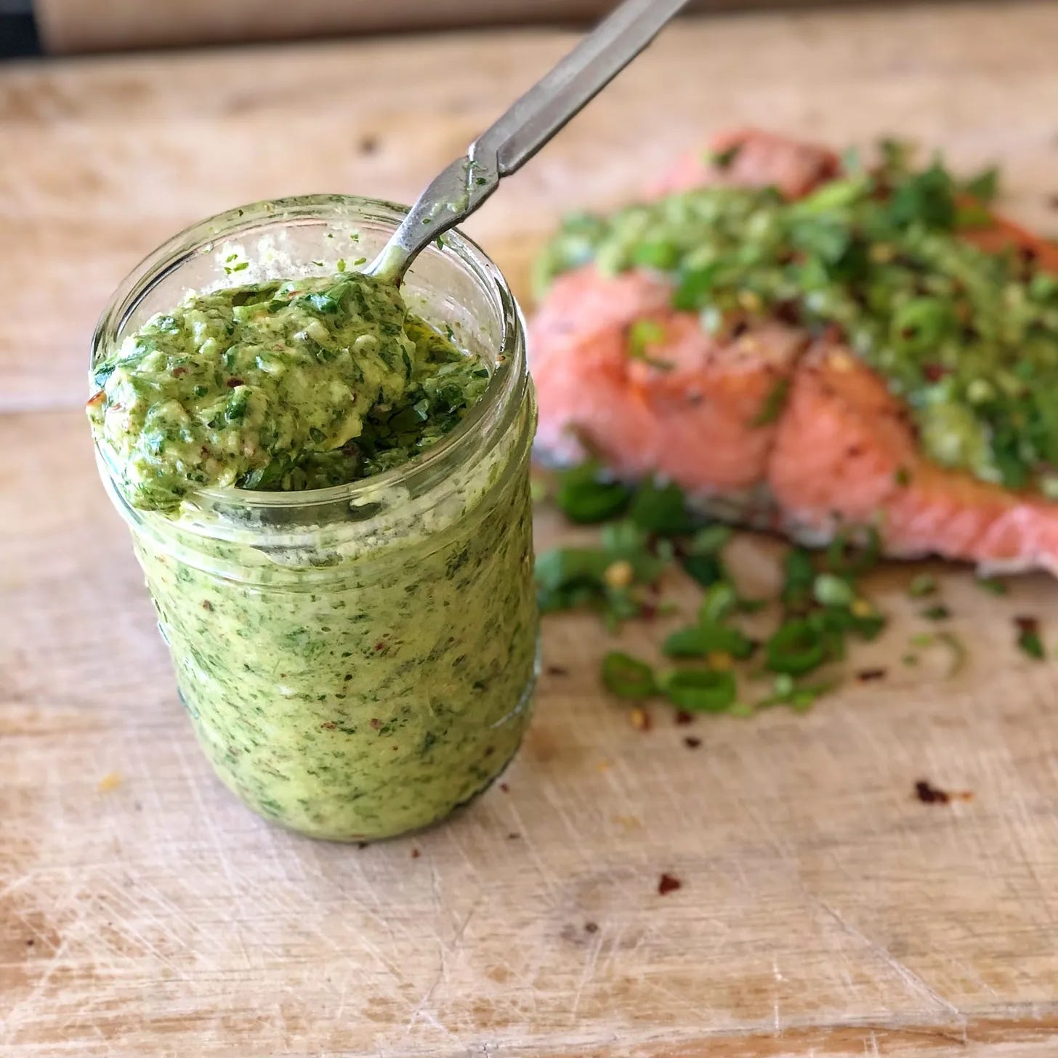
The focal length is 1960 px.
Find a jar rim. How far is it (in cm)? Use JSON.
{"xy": [317, 210], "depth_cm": 32.8}
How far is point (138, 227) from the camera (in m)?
0.48
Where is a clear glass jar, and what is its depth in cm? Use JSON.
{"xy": [357, 571], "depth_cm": 29.3}
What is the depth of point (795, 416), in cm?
41.1
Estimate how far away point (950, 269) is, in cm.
42.6
